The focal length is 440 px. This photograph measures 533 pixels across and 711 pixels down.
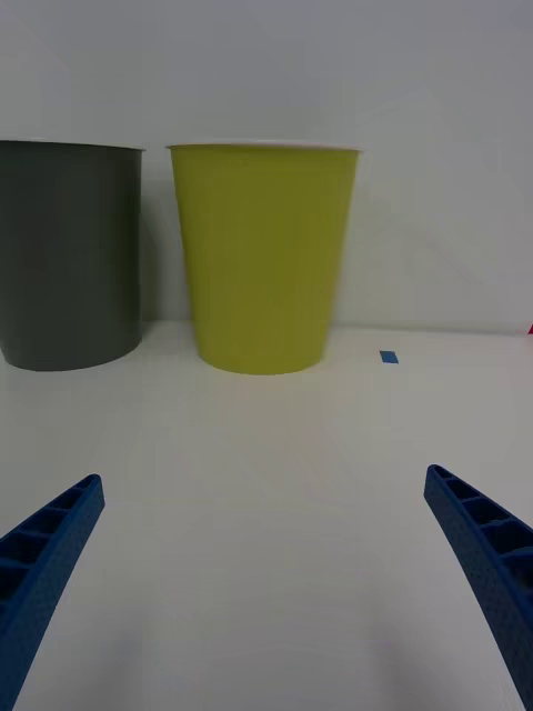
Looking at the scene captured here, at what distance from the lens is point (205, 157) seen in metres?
0.385

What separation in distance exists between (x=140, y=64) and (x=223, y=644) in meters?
0.571

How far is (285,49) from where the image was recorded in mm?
486

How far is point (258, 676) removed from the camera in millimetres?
191

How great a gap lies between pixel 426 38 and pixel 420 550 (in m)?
0.523

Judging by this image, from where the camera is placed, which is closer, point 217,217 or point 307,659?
point 307,659

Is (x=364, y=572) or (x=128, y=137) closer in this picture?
(x=364, y=572)

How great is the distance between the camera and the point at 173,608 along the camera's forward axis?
22.0 centimetres

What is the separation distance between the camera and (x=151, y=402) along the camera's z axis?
16.42 inches

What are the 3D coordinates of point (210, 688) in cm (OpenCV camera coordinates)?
(-2.4, 14.3, 18.6)

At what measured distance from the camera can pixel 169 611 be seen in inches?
8.60

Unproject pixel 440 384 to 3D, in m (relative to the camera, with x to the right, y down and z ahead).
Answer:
(0.187, 0.030, 0.464)

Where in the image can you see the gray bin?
(70, 254)

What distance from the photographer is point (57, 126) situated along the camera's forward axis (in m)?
0.531

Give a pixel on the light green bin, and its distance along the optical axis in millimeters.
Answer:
[268, 254], 419 millimeters

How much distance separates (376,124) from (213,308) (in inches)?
11.77

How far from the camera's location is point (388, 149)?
528 millimetres

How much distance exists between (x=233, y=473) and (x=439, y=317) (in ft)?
1.405

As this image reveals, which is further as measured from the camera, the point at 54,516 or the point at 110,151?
the point at 110,151
